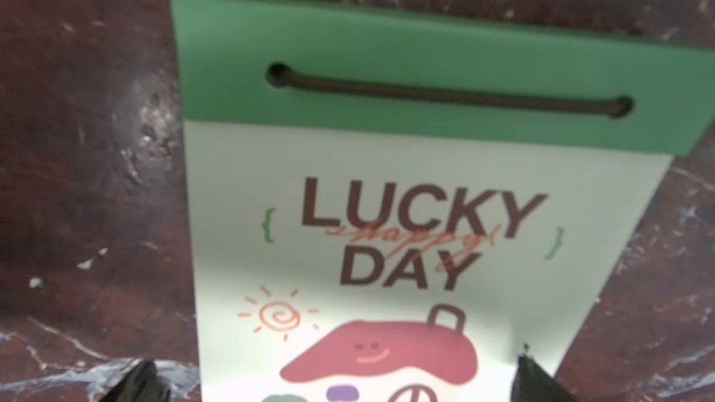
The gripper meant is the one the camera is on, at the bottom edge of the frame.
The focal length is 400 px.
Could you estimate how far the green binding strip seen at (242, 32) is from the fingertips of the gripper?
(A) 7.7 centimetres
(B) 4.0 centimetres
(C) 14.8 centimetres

(A) 7.7 centimetres

